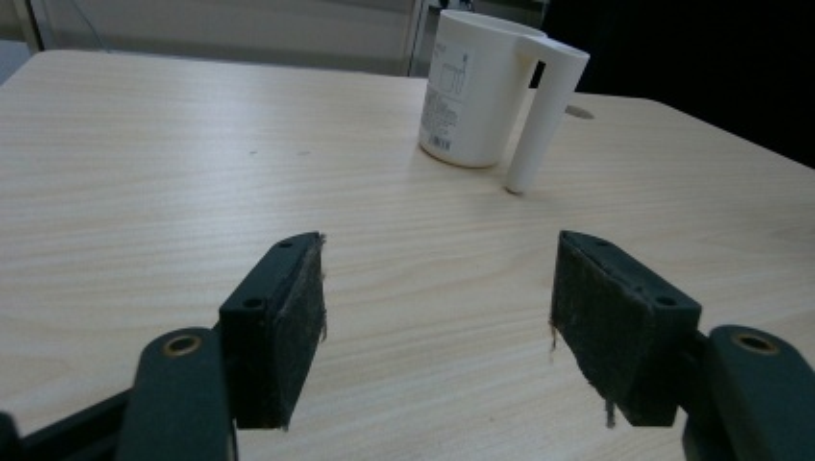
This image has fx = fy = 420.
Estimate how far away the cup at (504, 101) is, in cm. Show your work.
Actual size ~ 9.4 cm
Endpoints: (431, 68), (556, 125)
Size in pixels = sqrt((556 - 431)**2 + (125 - 68)**2) = 137 px
Distance = focal length * actual size / size in pixels = 420 * 9.4 / 137 = 28.8 cm
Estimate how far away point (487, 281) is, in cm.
21.0
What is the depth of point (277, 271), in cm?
8.0
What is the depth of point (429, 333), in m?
0.174
